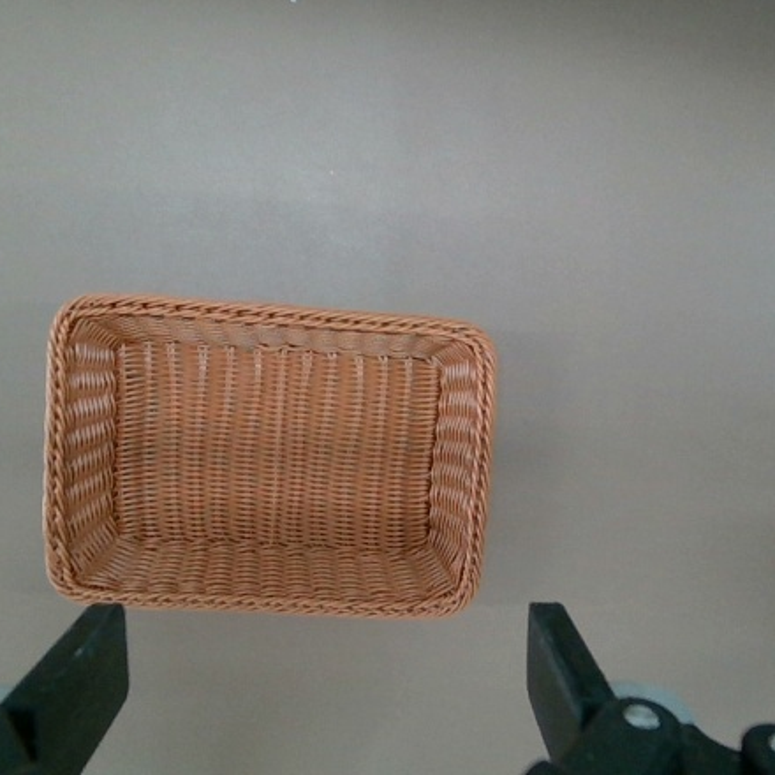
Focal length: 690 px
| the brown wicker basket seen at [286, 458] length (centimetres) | 34.3 |
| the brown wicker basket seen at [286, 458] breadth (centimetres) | 24.0 |
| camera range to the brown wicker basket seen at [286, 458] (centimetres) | 59.6 |
